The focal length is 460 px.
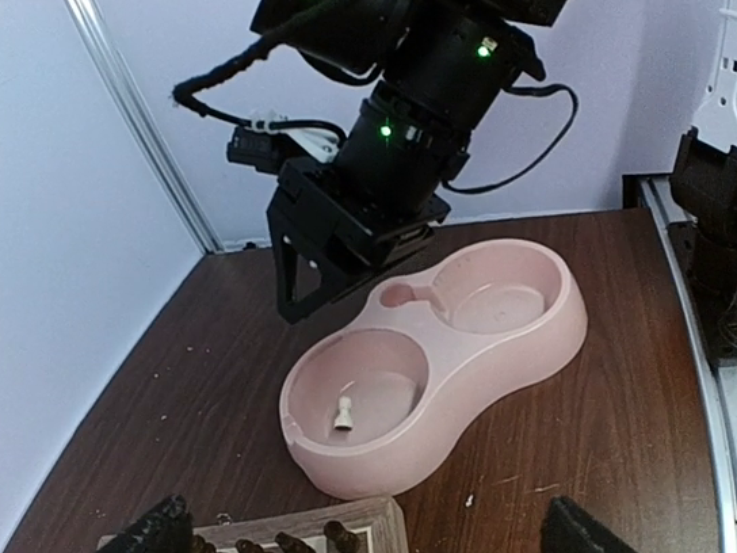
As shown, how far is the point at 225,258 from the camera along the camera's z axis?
73.8cm

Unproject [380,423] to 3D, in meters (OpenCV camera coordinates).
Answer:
(0.010, 0.126, 0.379)

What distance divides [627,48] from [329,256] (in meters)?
0.464

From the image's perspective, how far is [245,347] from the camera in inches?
20.83

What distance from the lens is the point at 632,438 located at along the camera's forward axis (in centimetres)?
28.8

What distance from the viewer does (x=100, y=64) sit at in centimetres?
61.0

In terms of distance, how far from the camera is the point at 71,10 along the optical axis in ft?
1.801

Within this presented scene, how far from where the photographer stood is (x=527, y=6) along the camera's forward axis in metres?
0.167

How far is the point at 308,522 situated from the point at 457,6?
337 mm

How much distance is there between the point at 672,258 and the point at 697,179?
14.0 cm

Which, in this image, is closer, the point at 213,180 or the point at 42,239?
the point at 42,239

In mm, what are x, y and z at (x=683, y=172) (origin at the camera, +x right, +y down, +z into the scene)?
(257, -86, 306)

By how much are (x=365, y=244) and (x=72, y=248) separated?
55.9 centimetres

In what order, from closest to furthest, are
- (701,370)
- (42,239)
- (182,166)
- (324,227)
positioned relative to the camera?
(324,227) < (701,370) < (42,239) < (182,166)

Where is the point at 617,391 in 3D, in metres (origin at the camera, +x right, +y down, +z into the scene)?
(0.201, 0.091, 0.324)

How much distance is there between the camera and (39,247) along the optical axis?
52.1 cm

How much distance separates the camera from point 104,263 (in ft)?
2.039

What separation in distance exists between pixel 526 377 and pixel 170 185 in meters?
0.664

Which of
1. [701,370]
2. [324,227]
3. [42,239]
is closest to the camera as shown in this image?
[324,227]

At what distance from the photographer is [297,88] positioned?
596mm

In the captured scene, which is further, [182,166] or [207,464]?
[182,166]

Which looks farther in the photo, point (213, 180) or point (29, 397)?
point (213, 180)

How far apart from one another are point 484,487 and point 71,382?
0.561 metres
